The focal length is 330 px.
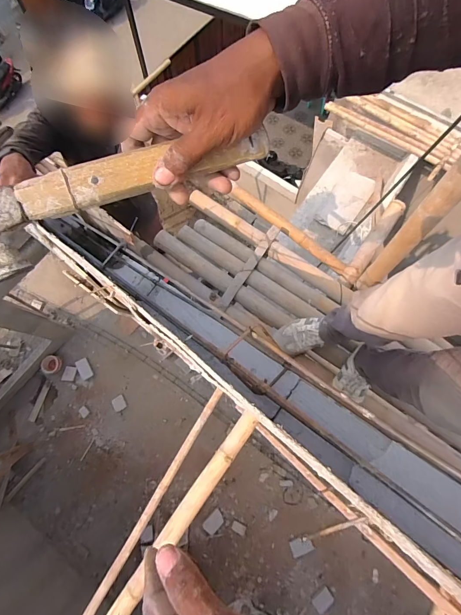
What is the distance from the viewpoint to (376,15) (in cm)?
20.2

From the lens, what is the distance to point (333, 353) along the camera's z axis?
1.129m

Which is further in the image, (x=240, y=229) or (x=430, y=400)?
(x=240, y=229)

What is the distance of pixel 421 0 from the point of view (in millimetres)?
204

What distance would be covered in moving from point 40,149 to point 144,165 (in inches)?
35.53

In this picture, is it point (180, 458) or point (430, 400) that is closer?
point (430, 400)

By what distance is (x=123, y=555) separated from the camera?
75.89 inches

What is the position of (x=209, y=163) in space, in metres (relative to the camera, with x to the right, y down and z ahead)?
(-0.018, -0.124, 0.264)

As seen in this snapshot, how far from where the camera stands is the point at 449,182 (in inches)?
24.36

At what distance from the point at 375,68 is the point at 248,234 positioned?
969 millimetres

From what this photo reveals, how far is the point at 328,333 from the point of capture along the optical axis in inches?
40.42

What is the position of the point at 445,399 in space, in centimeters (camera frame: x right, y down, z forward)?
(40.0, 16.4, 64.4)

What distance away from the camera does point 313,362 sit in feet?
3.668

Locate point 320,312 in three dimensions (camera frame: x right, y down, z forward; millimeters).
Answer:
(316, 7, 1175)

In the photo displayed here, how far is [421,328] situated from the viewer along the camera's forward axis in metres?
0.615

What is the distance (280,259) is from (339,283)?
237mm

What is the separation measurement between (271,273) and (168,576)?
3.286 feet

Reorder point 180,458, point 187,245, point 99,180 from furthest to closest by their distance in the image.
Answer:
point 180,458 → point 187,245 → point 99,180

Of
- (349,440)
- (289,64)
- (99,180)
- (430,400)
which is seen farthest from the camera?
(430,400)

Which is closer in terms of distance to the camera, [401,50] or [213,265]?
[401,50]

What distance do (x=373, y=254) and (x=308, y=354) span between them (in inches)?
18.49

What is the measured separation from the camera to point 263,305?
117.6 cm

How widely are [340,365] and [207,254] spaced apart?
58.8 centimetres
